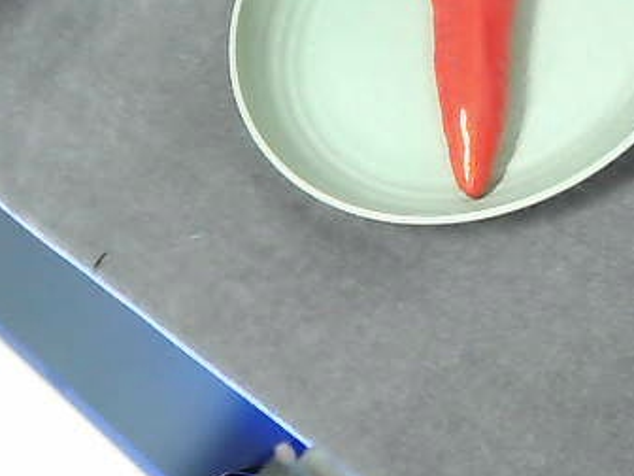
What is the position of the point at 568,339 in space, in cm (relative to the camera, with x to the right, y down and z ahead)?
(9.5, 3.8, 32.0)

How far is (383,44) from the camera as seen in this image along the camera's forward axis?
1.291 feet

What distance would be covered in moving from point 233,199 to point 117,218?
0.059 metres

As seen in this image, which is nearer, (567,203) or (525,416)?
(525,416)

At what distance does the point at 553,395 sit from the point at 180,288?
0.168m

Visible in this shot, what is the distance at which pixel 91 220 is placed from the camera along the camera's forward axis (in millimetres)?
409

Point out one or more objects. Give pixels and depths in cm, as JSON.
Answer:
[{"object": "green plate", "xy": [625, 31], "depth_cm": 35.5}, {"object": "carrot", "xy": [474, 14], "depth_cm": 34.8}]

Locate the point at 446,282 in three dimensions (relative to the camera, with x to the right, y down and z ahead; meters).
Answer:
(0.052, 0.018, 0.344)

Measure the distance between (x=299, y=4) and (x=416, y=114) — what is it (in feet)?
0.282

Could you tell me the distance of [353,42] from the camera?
1.310 feet

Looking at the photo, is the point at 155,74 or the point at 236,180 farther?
the point at 155,74

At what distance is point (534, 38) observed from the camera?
369 mm

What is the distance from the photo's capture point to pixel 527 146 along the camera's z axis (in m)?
0.351

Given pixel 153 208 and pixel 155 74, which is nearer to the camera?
pixel 153 208

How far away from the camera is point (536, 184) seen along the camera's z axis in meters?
0.334

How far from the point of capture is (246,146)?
399 mm

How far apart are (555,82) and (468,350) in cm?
11.7

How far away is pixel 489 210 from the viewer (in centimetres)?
32.5
